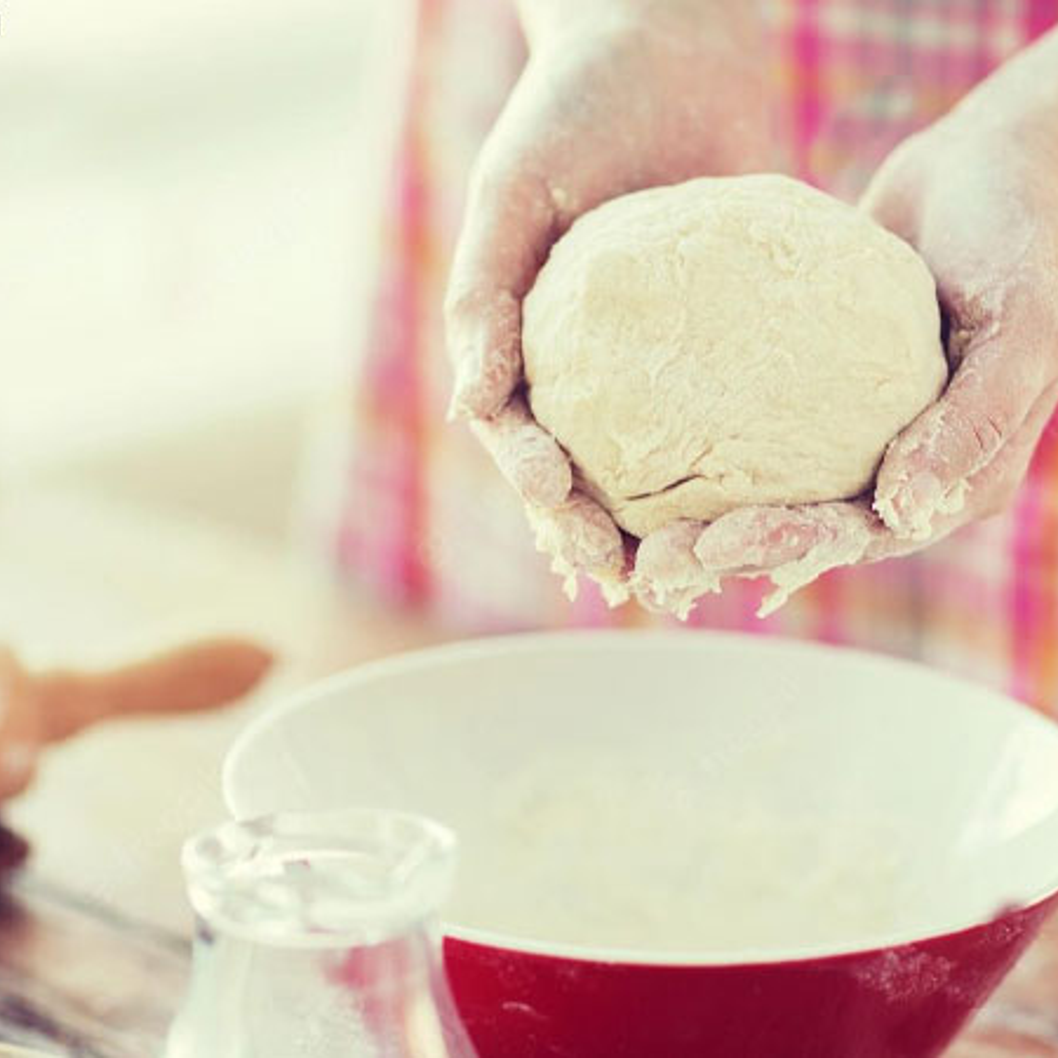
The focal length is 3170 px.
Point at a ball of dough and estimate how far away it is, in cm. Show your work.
Pixel: (730, 346)
Edges: (527, 370), (936, 323)
Size in pixels = sqrt((936 - 527)^2 + (370 - 323)^2) = 412 px
True size: about 12.0 cm
Depth = focal length * true size / size in pixels = 3170 * 12.0 / 412 = 92.3 cm
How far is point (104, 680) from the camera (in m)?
1.076
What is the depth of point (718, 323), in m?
0.921
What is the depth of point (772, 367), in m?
0.920
